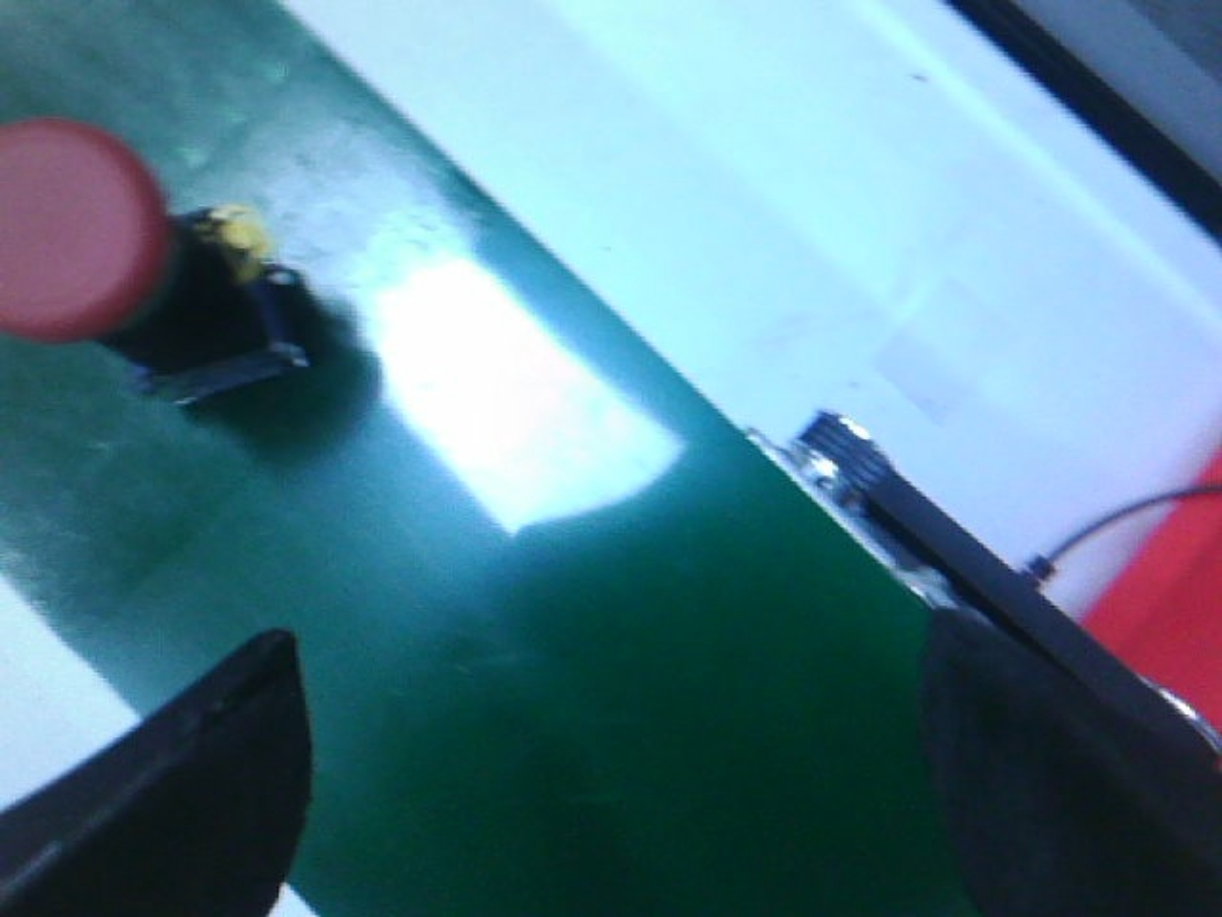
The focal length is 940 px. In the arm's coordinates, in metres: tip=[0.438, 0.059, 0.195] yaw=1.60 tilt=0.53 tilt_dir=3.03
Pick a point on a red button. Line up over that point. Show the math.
Red button: at (83, 205)
Going straight down, the gripper lands at: (590, 650)
Error right in the image ~ -0.077 m
Error up in the image ~ 0.070 m
Image right, in the arm's axes = (cos(yaw), sin(yaw)) = (cos(1.60), sin(1.60)) = (-0.029, 1.000)
Image up, in the arm's axes = (-sin(yaw), cos(yaw)) = (-1.000, -0.029)
Move = error right * image right + error up * image up = -0.077 * (-0.029, 1.000) + 0.070 * (-1.000, -0.029) = (-0.068, -0.079) m
Goal = tip + move = (0.438, 0.059) + (-0.068, -0.079) = (0.370, -0.020) m
Distance to move = sqrt((-0.068)**2 + (-0.079)**2) = 0.104 m
Already lined up (within 0.02 m)? 0.104 >= 0.02, so no
